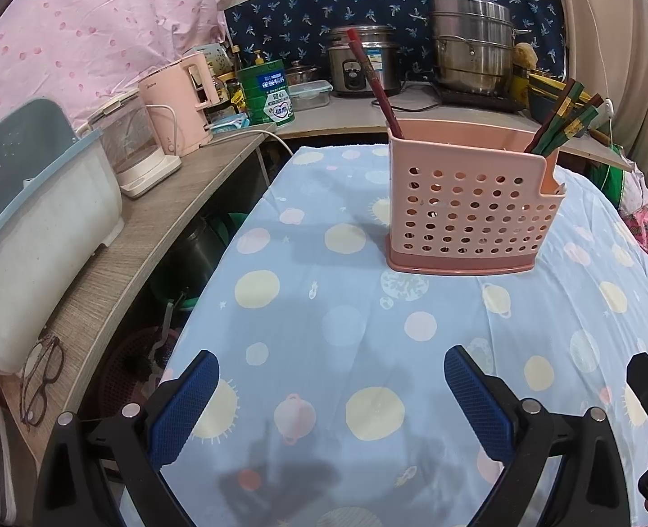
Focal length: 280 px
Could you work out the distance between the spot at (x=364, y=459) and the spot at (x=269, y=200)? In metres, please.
Estimated: 0.369 meters.

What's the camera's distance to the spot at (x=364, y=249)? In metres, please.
Somewhere near 0.316 meters.

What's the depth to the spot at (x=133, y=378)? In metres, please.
That's 0.519 meters.

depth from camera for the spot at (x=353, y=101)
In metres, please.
The spot at (x=353, y=101) sits about 0.776 meters away.

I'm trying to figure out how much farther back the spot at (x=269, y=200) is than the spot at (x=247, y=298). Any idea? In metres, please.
Approximately 0.127 meters.

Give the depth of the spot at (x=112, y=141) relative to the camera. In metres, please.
It's 0.501 meters away.

